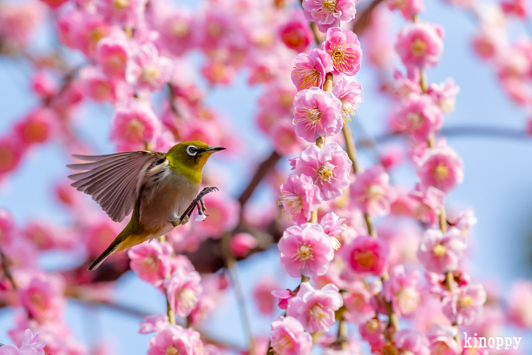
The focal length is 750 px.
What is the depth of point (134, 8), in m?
0.518
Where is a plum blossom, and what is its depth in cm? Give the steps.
Position in the image: (325, 169)
Opposite edges: (303, 152), (348, 185)
Apparent span = sqrt((348 - 303)**2 + (185 - 152)**2) = 56 px
Physical span ~ 2.8 cm
Depth = focal length * physical span / apparent span = 750 * 2.8 / 56 = 37.5 cm
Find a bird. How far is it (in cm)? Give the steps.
Position in the image: (145, 189)
Opposite edges: (97, 202), (224, 149)
Apparent span = sqrt((224 - 97)**2 + (202 - 149)**2) = 138 px
Physical span ~ 8.1 cm
Depth = focal length * physical span / apparent span = 750 * 8.1 / 138 = 44.0 cm
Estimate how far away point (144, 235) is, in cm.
45.1
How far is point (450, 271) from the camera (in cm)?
44.2
